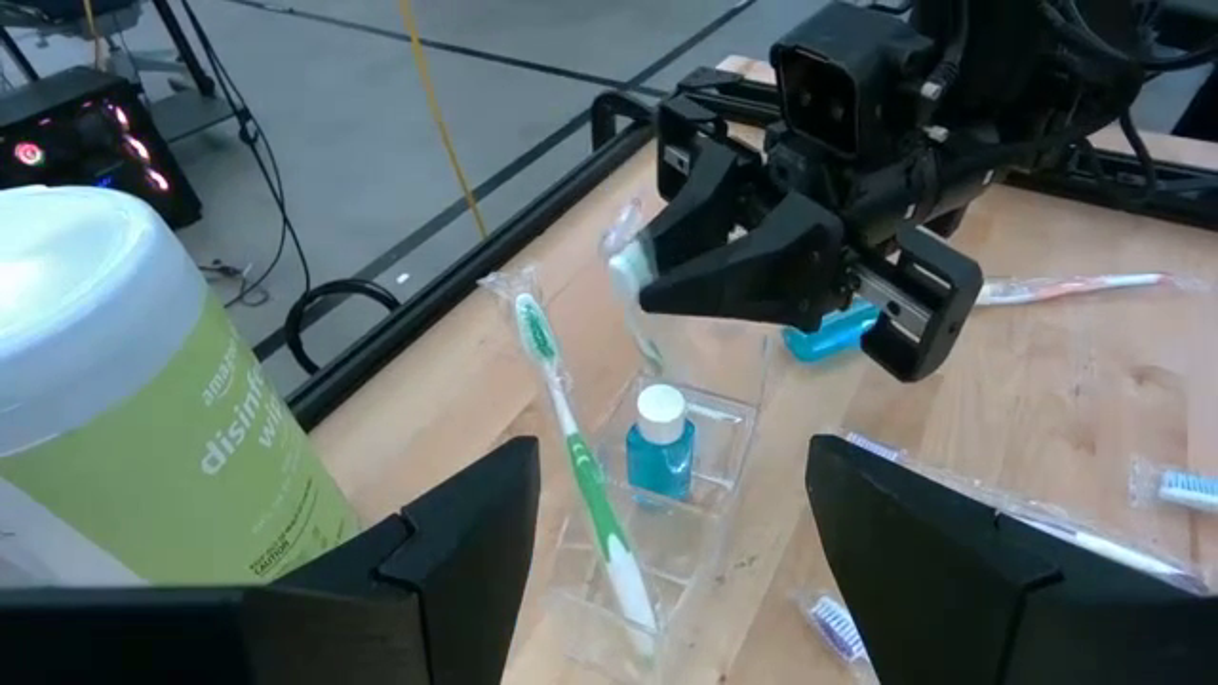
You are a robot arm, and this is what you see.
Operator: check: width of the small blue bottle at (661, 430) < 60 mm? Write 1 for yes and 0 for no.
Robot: 1
